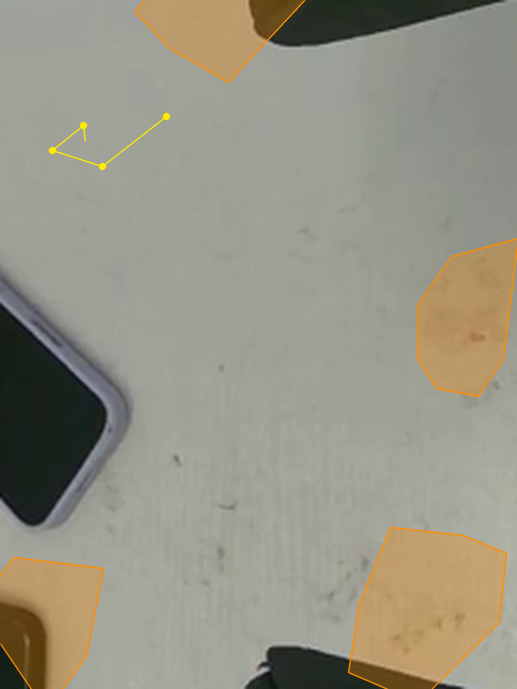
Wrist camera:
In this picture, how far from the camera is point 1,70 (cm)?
~48.0 cm
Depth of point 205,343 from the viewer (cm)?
~43.3 cm
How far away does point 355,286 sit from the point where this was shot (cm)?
~40.6 cm
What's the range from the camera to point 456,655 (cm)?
~38.9 cm
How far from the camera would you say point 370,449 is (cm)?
~40.3 cm
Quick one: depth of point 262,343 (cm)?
~42.3 cm
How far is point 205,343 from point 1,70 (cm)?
~16.5 cm
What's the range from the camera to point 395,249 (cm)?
~40.0 cm
